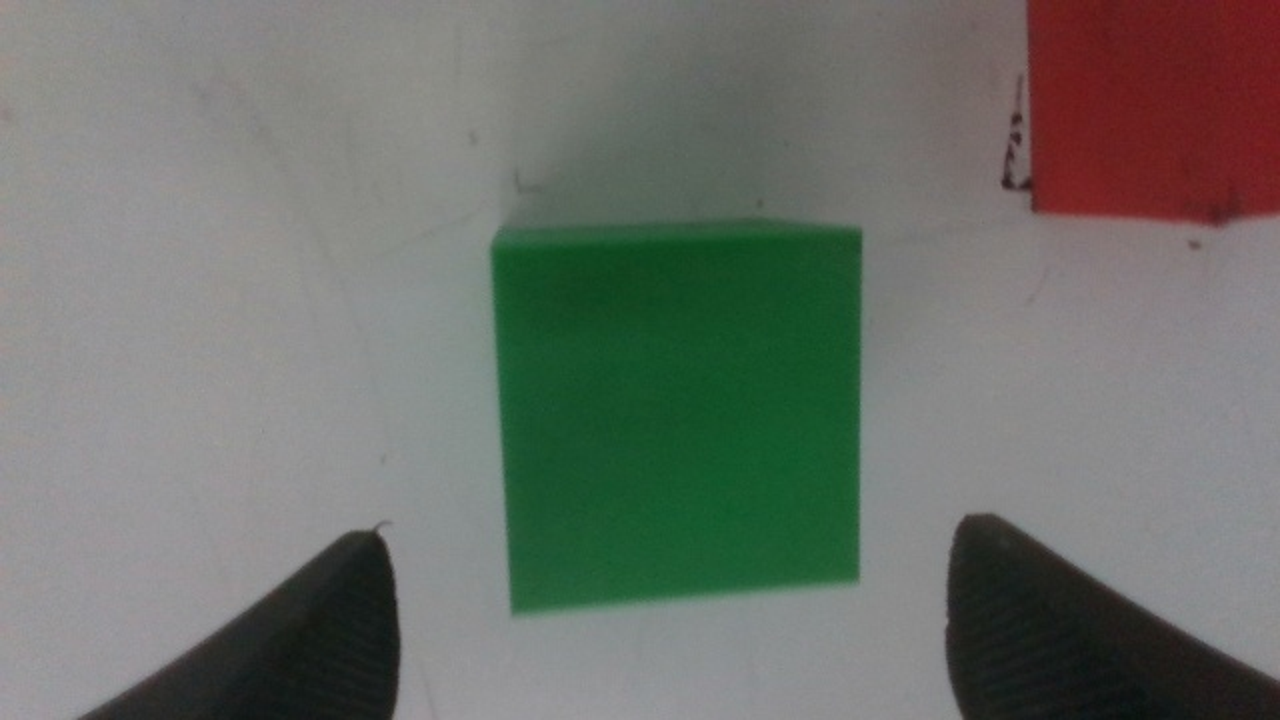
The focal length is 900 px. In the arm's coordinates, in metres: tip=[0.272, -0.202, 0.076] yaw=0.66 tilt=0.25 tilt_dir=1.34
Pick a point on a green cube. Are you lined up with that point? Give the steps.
Green cube: pixel (681, 411)
Where the gripper would land: (645, 546)
Gap right in the image ≈ 0.007 m
Gap up in the image ≈ 0.020 m
Image right, in the arm's axes = (cos(yaw), sin(yaw)) = (cos(0.66), sin(0.66)) = (0.790, 0.613)
Image up, in the arm's axes = (-sin(yaw), cos(yaw)) = (-0.613, 0.790)
Move = gap right × image right + gap up × image up = 0.007 × (0.790, 0.613) + 0.020 × (-0.613, 0.790) = (-0.007, 0.020) m
Goal = tip + move = (0.272, -0.202) + (-0.007, 0.020) = (0.265, -0.182) m
Distance to move = √((-0.007)² + 0.020²) = 0.021 m
Lined up (within 0.02 m)? 0.021 ≥ 0.02, so no
